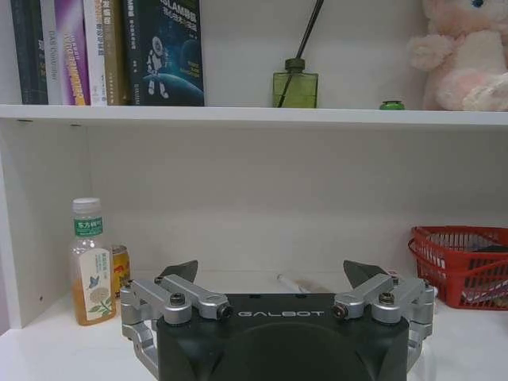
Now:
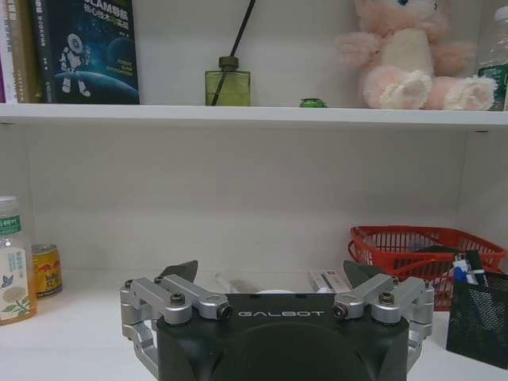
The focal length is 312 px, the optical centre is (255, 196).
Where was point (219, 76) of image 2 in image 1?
[286, 78]
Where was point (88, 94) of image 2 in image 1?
[166, 95]
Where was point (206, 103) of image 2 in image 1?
[273, 105]
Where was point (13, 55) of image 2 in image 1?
[105, 59]
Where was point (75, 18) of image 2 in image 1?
[157, 21]
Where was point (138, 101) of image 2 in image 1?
[203, 103]
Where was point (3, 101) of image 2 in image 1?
[88, 103]
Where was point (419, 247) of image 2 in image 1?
[478, 247]
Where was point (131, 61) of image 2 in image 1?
[198, 63]
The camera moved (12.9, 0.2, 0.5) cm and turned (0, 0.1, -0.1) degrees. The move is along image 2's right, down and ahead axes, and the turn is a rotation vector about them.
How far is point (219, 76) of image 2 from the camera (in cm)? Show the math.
In image 1: (286, 78)
Lens distortion: small
Corrected for the turn = (286, 78) rotated by (0, -0.1, 0.1) degrees = (286, 78)
Shift in x = 286 - 219 = 67 px
Pixels from centre = 286 - 255 = 31 px
Depth = (focal length * move right - pixels from centre * move ahead) / shift = (312 * 12.9 - 31 * 0.5) / 67 = (4024.8 - 15.5) / 67 = 4009.3 / 67 = 59.8 cm
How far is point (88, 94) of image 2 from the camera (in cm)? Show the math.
In image 1: (166, 95)
Lens distortion: small
Corrected for the turn = (166, 95) rotated by (0, -0.1, 0.1) degrees = (166, 95)
Shift in x = 166 - 88 = 78 px
Pixels from centre = 166 - 255 = -89 px
Depth = (focal length * move right - pixels from centre * move ahead) / shift = (312 * 12.9 - (-89) * 0.5) / 78 = (4024.8 - (-44.5)) / 78 = 4069.3 / 78 = 52.2 cm
